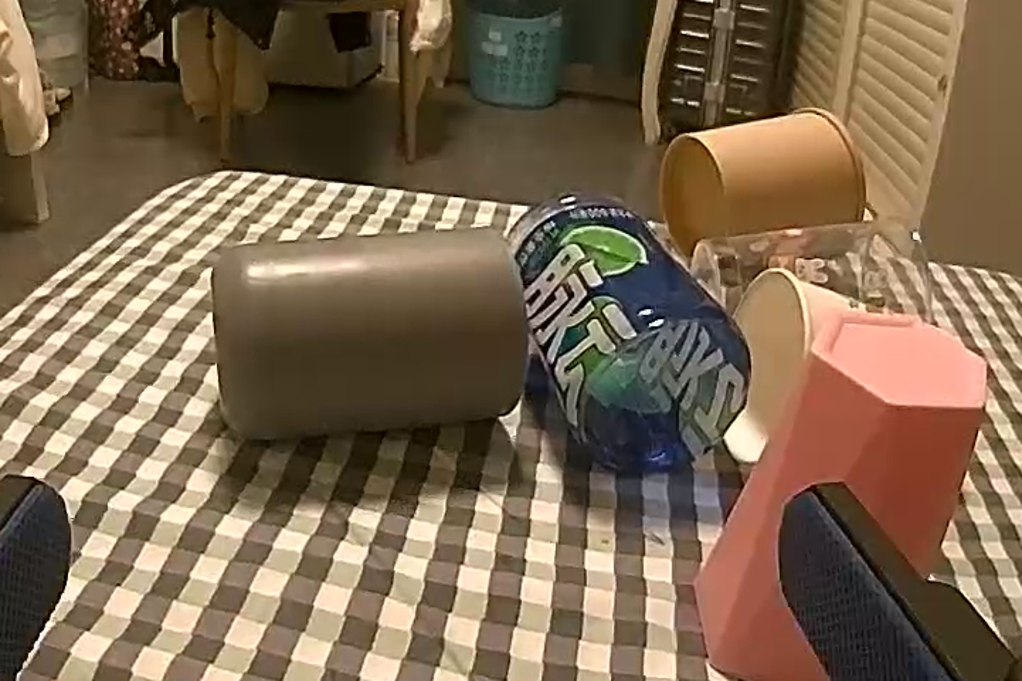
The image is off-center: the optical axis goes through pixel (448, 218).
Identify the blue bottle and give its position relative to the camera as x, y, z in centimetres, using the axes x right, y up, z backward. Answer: (7.3, -4.1, -27.3)
